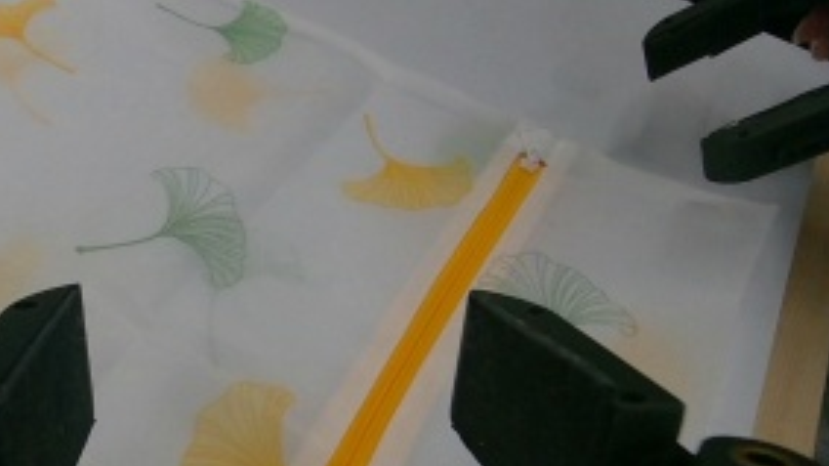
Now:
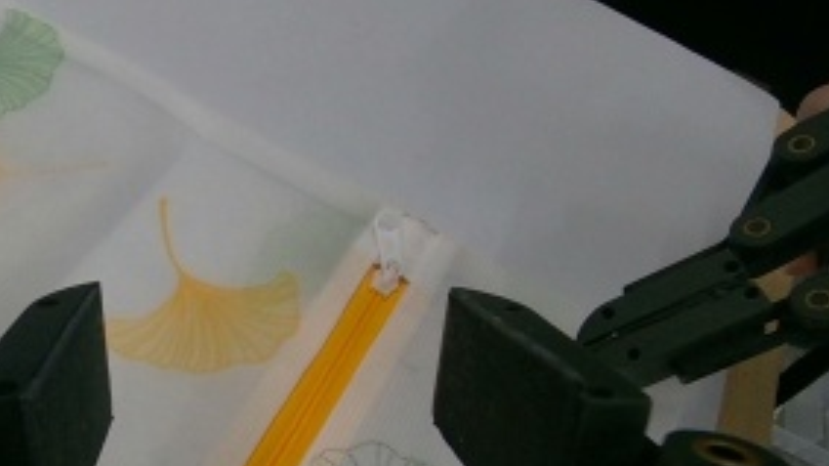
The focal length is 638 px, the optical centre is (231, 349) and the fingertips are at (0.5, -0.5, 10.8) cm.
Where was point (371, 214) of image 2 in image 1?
[515, 125]
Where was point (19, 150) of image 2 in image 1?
[268, 83]
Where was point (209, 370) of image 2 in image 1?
[416, 209]
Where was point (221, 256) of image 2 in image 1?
[412, 147]
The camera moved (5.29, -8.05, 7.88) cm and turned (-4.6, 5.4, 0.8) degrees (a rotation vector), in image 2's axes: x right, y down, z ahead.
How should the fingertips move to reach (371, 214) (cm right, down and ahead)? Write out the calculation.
In image 1: (515, 125)
Lens distortion: small
Corrected for the turn = (515, 125) rotated by (4.6, -5.4, -0.8) degrees = (450, 72)
Shift in y = 72 - 214 = -142 px
Pixels from centre = 72 - 349 = -277 px
Depth = (focal length * move down - pixels from centre * move ahead) / shift = (638 * (-8.05) - (-277) * 7.88) / (-142) = (-5135.9 - (-2182.76)) / (-142) = -2953.14 / (-142) = 20.8 cm
Right of the camera = (x - centre x) * depth / focal length = (371 - 231) * 20.8 / 638 = 4.6 cm
Down from the camera = (y - centre y) * depth / focal length = (214 - 349) * 20.8 / 638 = -4.4 cm
Offset = (right, down, depth) - fingertips = (4.6, -4.4, 20.8) - (0.5, -0.5, 10.8) = (4.1, -3.9, 10.0) cm
Between the fingers? no
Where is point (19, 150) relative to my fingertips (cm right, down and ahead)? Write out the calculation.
In image 1: (268, 83)
Lens distortion: small
Corrected for the turn = (268, 83) rotated by (4.6, -5.4, -0.8) degrees = (204, 21)
Shift in x = 204 - 19 = 185 px
Pixels from centre = 204 - 231 = -27 px
Depth = (focal length * move right - pixels from centre * move ahead) / shift = (638 * 5.29 - (-27) * 7.88) / 185 = (3375.02 - (-212.76)) / 185 = 3587.78 / 185 = 19.4 cm
Right of the camera = (x - centre x) * depth / focal length = (19 - 231) * 19.4 / 638 = -6.4 cm
Down from the camera = (y - centre y) * depth / focal length = (150 - 349) * 19.4 / 638 = -6.1 cm
Offset = (right, down, depth) - fingertips = (-6.4, -6.1, 19.4) - (0.5, -0.5, 10.8) = (-6.9, -5.6, 8.6) cm
Between the fingers? no
